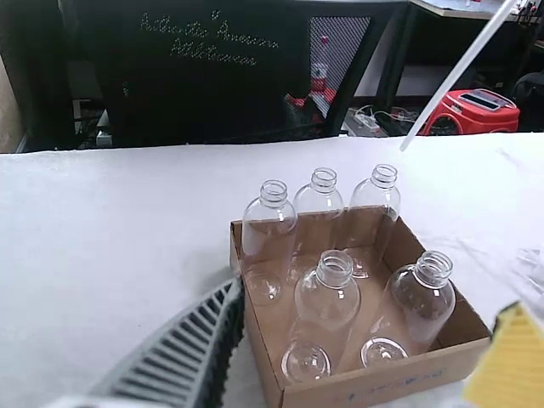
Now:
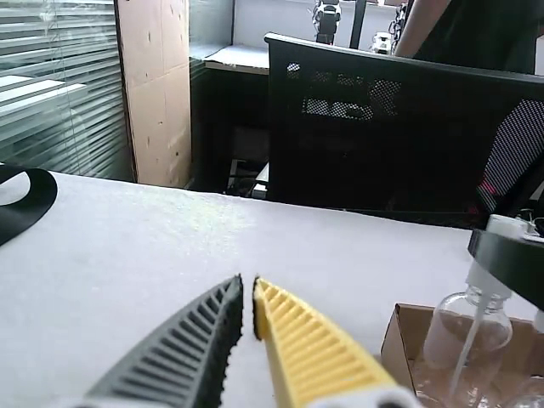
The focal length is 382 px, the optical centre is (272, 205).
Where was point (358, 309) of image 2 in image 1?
[207, 232]
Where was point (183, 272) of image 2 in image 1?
[27, 242]
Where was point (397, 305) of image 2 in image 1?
[231, 223]
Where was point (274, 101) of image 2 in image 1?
[89, 38]
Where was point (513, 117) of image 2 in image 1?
[321, 30]
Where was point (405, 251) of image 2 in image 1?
[244, 171]
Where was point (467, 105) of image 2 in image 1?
[280, 23]
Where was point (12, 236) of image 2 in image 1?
out of view
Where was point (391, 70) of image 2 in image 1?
out of view
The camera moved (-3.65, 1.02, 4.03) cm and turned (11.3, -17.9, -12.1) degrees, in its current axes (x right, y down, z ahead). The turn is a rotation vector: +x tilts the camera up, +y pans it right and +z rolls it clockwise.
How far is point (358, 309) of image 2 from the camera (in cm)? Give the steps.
Match in image 1: (207, 232)
Lens distortion: small
Without the rotation = (207, 232) rotated by (-11.3, 17.9, 12.1) degrees = (314, 307)
Shift in x = 314 - 358 = -44 px
Pixels from centre = 314 - 272 = 42 px
Depth = (focal length * move right - pixels from centre * move ahead) / shift = (382 * (-3.65) - 42 * 4.03) / (-44) = (-1394.3 - 169.26) / (-44) = -1563.56 / (-44) = 35.5 cm
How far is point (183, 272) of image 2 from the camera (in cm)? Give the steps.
Match in image 1: (27, 242)
Lens distortion: small
Without the rotation = (27, 242) rotated by (-11.3, 17.9, 12.1) degrees = (158, 275)
Shift in x = 158 - 183 = -25 px
Pixels from centre = 158 - 272 = -114 px
Depth = (focal length * move right - pixels from centre * move ahead) / shift = (382 * (-3.65) - (-114) * 4.03) / (-25) = (-1394.3 - (-459.42)) / (-25) = -934.88 / (-25) = 37.4 cm
